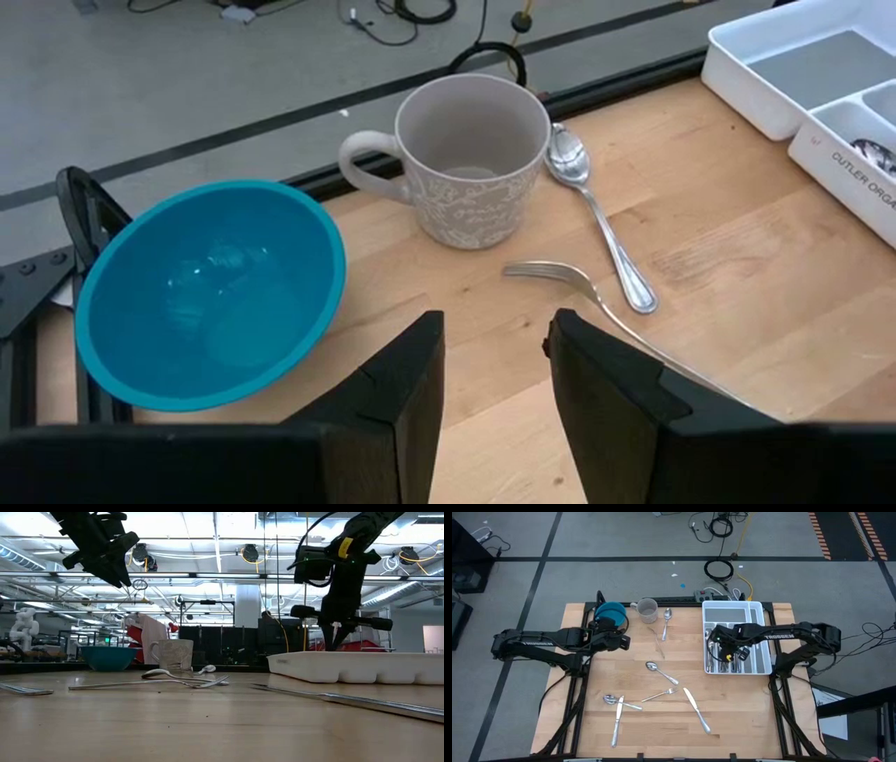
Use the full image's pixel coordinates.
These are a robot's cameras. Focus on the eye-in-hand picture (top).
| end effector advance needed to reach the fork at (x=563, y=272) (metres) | 0.221 |
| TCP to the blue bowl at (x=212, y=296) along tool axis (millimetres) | 190 |
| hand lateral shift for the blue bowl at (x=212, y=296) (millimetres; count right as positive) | -179 |
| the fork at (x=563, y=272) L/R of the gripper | right |
